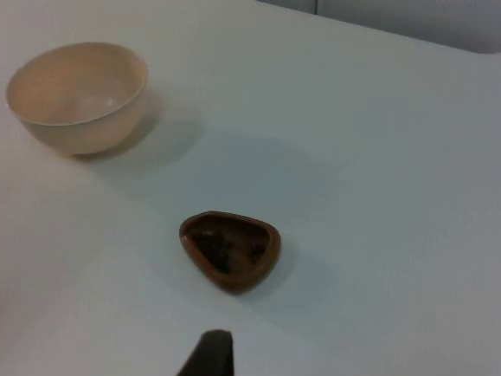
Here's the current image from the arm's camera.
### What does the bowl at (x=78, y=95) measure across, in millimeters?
~139 millimetres

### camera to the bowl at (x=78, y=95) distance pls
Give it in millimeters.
~616 millimetres

